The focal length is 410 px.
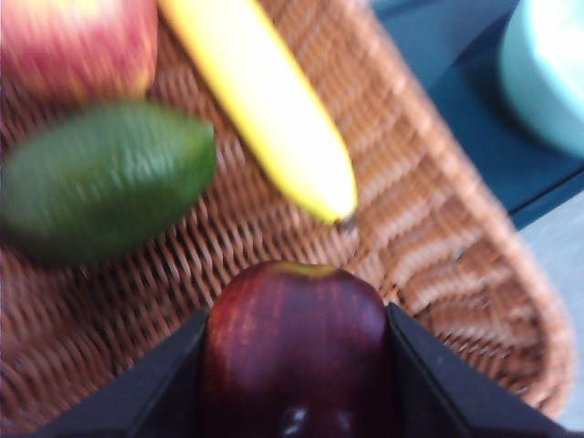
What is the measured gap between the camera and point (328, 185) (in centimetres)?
17.9

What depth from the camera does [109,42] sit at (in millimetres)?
158

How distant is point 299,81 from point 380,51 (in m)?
0.039

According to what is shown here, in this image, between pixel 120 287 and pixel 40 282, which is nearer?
pixel 40 282

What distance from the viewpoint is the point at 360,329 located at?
96 mm

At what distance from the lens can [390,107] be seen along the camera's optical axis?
0.182 m

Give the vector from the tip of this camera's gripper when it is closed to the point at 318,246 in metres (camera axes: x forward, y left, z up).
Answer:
(0.089, -0.009, 0.016)

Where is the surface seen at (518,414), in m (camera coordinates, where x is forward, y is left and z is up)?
(0.070, -0.037, -0.033)

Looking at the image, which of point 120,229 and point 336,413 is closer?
point 336,413

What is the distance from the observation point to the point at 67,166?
14.7 cm

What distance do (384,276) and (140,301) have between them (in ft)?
0.389

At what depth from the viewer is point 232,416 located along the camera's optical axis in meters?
0.085

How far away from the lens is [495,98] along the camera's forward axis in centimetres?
26.5

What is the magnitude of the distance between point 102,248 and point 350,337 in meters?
0.110

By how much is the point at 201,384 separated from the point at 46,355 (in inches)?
3.72

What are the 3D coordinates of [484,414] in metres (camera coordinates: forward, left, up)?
(0.070, -0.031, -0.033)

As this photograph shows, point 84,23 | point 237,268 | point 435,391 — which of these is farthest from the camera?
point 237,268

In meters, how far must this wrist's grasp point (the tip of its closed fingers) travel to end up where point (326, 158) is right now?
0.082

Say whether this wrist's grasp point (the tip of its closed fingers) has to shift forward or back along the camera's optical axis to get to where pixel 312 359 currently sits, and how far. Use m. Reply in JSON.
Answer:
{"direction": "back", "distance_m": 0.036}

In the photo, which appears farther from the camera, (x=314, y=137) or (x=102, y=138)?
(x=314, y=137)

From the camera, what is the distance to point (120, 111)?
0.160 metres

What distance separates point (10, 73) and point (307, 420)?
16.5 centimetres

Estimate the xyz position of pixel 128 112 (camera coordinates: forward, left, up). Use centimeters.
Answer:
(16.1, 6.6, 4.1)

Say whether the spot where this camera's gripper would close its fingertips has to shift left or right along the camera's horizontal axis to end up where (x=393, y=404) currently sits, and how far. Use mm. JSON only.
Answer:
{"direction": "right", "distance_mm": 21}

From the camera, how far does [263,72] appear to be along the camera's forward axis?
0.185 metres

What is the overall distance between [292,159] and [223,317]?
0.095 metres

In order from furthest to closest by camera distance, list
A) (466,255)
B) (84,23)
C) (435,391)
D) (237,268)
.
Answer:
1. (237,268)
2. (466,255)
3. (84,23)
4. (435,391)
